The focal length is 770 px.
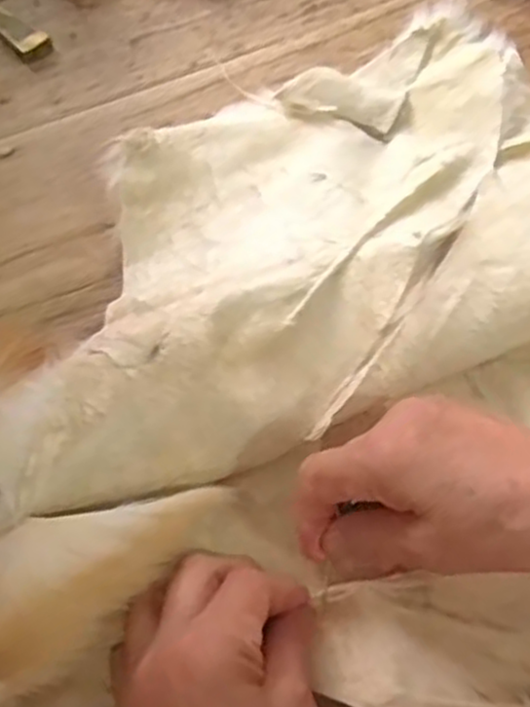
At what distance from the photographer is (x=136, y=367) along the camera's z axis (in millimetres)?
334

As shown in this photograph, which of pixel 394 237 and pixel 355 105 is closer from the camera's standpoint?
pixel 394 237

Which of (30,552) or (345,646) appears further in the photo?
(345,646)

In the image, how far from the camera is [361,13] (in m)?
0.517

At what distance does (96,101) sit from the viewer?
1.579ft

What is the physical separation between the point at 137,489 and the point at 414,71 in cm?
32.0

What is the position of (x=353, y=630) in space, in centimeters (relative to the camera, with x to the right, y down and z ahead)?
(3.9, 12.3, 34.5)

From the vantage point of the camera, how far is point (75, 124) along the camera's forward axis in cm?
47.4

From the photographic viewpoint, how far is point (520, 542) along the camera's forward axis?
281 mm

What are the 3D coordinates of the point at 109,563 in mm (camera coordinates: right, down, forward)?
(-59, 80, 300)

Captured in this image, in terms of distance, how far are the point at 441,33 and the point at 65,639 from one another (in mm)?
423

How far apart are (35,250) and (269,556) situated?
8.50 inches

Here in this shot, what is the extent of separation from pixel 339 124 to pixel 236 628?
303 mm

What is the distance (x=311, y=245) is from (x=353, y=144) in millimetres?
92

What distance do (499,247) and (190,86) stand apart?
225 mm

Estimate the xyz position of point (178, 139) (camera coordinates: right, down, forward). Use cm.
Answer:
(-5.1, -12.6, 45.4)

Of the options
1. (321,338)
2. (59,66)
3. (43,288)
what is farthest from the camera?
(59,66)

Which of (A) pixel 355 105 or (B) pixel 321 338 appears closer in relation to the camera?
(B) pixel 321 338

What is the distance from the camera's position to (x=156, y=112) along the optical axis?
48.1cm

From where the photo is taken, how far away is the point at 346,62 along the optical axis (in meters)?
0.493

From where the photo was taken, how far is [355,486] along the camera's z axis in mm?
314

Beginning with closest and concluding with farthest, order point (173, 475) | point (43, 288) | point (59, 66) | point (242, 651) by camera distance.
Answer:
point (242, 651)
point (173, 475)
point (43, 288)
point (59, 66)

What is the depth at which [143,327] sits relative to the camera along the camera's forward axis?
353 millimetres
